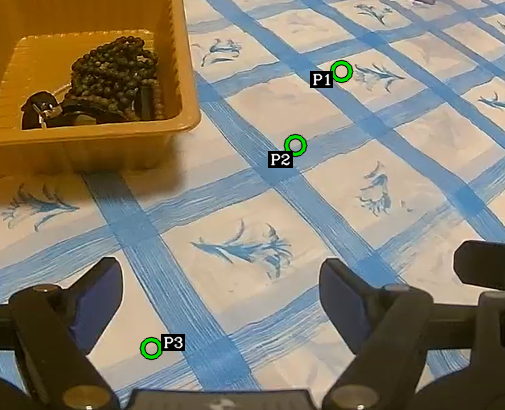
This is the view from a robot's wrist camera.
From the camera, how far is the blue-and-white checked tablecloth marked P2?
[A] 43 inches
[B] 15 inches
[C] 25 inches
B
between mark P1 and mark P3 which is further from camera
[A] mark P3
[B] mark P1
B
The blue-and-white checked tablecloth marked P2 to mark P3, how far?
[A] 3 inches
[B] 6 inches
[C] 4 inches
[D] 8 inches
D
